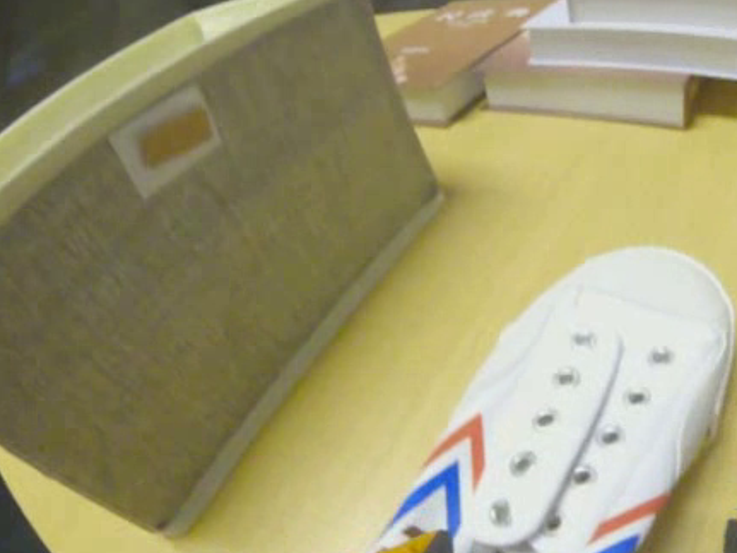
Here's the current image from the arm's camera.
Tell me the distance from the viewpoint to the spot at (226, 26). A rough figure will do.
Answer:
36 centimeters
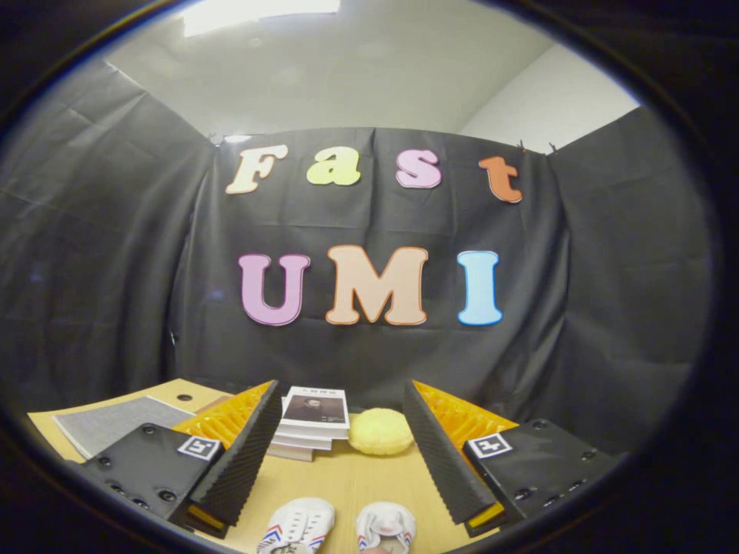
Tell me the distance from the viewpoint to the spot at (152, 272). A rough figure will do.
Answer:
79 centimeters
